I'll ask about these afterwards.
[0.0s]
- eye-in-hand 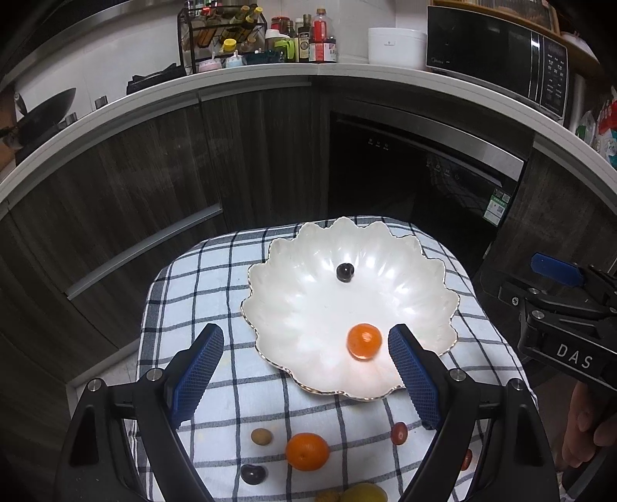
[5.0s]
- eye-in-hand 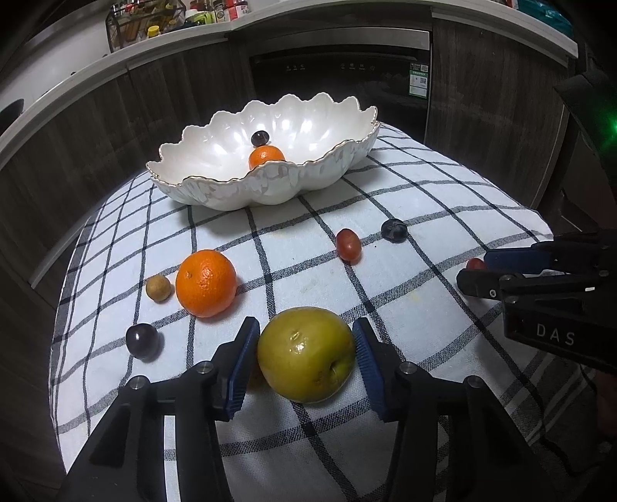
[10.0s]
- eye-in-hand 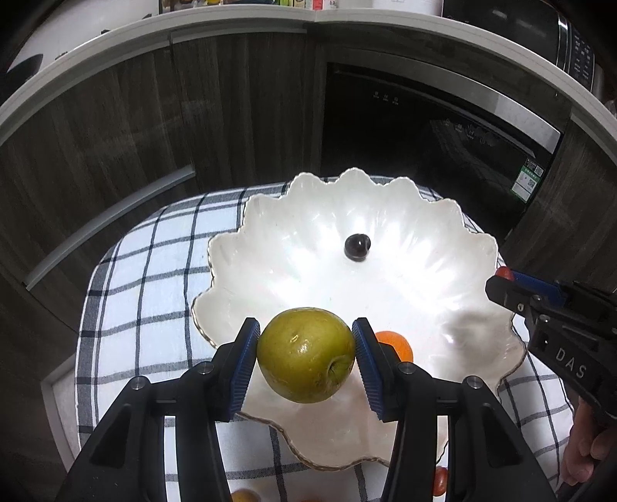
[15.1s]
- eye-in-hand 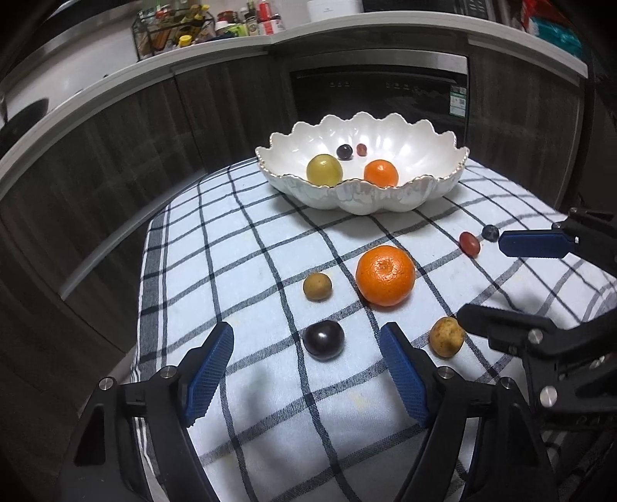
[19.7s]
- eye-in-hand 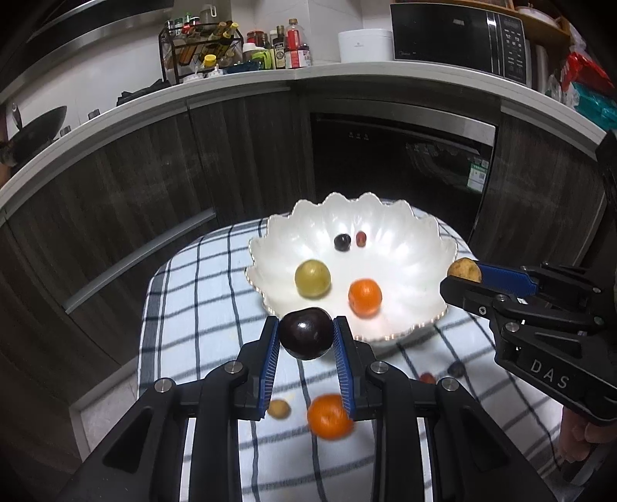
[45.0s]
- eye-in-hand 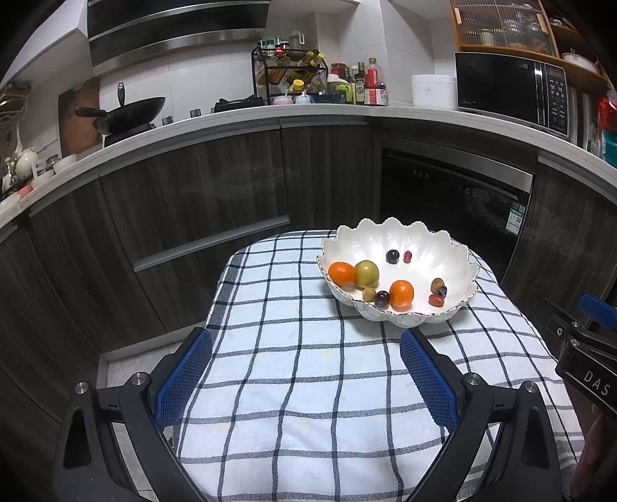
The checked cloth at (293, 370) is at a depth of 11.4 inches.
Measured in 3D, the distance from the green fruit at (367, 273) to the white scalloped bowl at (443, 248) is 7.4 inches.
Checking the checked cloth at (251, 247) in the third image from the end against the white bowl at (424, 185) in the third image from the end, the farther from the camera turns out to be the checked cloth.
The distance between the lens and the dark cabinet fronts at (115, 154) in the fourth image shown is 15.9 inches.
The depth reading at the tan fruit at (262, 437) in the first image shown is 8.2 inches.
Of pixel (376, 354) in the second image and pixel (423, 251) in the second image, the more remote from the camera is pixel (423, 251) in the second image.
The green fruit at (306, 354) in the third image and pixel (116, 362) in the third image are 8.6 inches apart.
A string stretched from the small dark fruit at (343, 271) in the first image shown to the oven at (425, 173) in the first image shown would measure 15.0 inches.
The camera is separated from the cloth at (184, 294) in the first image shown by 14.4 inches.
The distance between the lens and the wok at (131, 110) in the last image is 20.7 inches.
